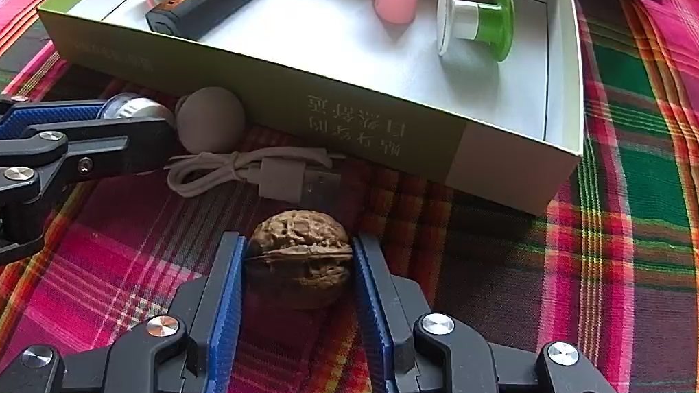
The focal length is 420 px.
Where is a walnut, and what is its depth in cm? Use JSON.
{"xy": [298, 256], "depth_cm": 10.6}
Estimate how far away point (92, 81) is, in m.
0.191
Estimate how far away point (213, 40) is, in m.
0.199
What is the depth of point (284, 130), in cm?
15.7
